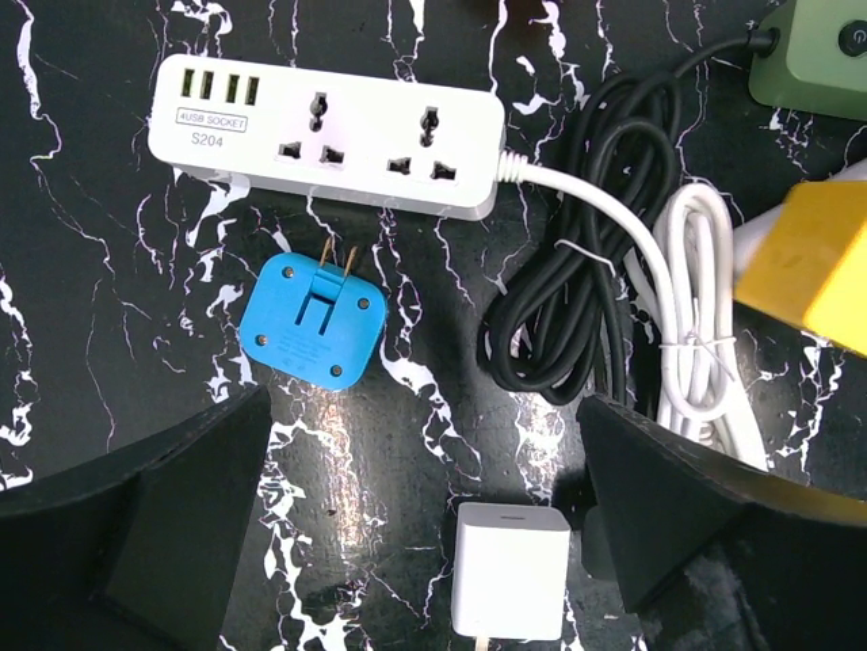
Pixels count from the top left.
Query: Sweeping the gripper from the image's left edge toward its right edge, which object does it meet first, the white charger at (512, 548) or the blue adapter at (314, 319)?
(A) the white charger (B) the blue adapter
Result: (B)
Query: Using only one horizontal arrow key, which one, right or left, walks a crosshair from the blue adapter at (314, 319) onto the white charger at (512, 548)?
(A) right (B) left
Result: (A)
Query: Reading the image from its top edge downward, does the white charger at (512, 548) come before the blue adapter at (314, 319)?
(A) no (B) yes
Result: (A)
